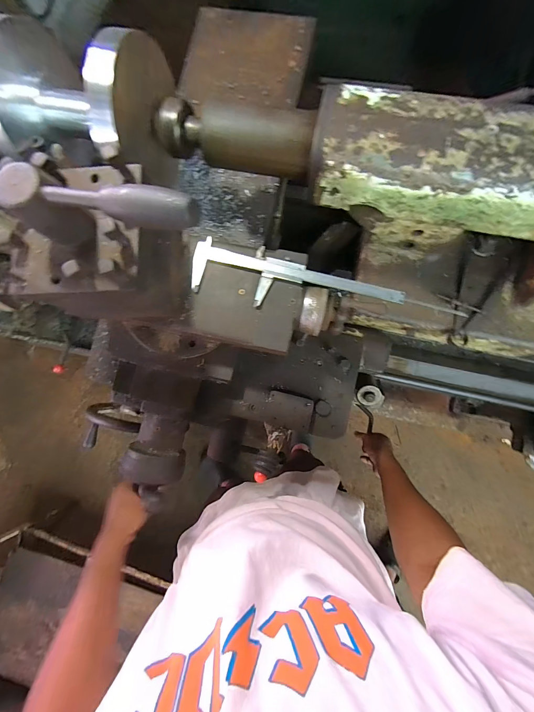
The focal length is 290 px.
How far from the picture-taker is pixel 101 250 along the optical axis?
305 millimetres

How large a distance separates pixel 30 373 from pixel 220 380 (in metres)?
1.645

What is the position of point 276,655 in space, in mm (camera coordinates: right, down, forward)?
(7, 215, 211)

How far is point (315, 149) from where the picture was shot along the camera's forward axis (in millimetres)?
308

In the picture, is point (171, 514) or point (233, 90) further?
point (171, 514)

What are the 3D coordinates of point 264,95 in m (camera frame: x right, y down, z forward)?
(-0.004, -0.459, 0.516)

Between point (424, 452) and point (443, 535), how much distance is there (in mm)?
1068

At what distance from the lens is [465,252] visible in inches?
18.16

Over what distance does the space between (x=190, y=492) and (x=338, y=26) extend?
2002 millimetres

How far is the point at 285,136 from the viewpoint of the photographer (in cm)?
32.5

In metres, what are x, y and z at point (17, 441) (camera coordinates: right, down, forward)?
(-1.323, 0.454, 1.553)

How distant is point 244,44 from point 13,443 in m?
1.939

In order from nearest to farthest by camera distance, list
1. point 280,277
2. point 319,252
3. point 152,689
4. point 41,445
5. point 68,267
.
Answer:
1. point 152,689
2. point 68,267
3. point 280,277
4. point 319,252
5. point 41,445

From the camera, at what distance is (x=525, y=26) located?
3.135ft

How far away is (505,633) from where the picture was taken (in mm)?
245

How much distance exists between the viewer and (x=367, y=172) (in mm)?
312

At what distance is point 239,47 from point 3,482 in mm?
2030

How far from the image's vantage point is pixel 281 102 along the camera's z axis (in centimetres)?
51.2

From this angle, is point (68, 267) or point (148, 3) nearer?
point (68, 267)

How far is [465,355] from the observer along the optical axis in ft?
1.728

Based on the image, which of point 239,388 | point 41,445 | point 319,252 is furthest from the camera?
point 41,445

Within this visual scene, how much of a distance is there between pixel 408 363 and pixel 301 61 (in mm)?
565

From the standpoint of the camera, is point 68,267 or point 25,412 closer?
point 68,267
